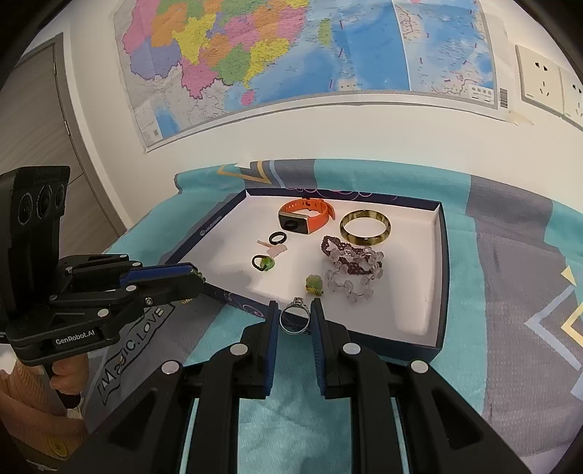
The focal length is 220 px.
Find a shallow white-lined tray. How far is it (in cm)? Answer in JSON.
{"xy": [403, 306], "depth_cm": 17.5}
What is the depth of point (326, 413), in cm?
12.7
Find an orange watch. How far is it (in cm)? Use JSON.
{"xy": [292, 221], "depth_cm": 27.4}
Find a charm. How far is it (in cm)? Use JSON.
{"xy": [314, 283], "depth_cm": 20.6}
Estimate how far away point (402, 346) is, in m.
0.127
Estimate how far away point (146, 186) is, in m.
0.760
